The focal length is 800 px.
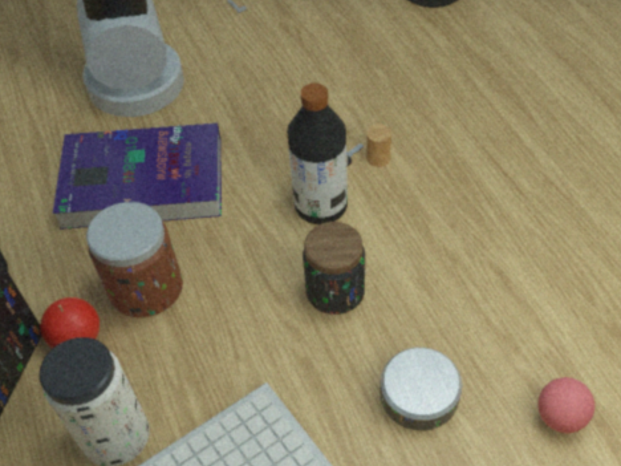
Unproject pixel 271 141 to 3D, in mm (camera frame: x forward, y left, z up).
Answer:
(1092, 52, 123)

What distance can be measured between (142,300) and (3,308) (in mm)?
141

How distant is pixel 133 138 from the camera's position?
41.84 inches

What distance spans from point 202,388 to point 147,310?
113 millimetres

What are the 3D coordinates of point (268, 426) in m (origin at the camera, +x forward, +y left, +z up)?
(0.816, 0.043, -0.199)

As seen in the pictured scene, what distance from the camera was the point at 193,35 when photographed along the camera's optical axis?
1241 mm

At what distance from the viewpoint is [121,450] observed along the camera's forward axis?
0.787m

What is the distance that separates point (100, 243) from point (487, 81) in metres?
0.605

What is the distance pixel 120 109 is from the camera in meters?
1.120

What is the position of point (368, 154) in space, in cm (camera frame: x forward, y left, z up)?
(104.8, -7.6, 10.2)

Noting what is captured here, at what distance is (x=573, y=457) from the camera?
791mm

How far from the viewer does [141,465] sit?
2.617ft

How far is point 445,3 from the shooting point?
4.102 feet

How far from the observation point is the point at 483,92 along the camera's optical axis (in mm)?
1135

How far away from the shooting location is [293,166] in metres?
0.938
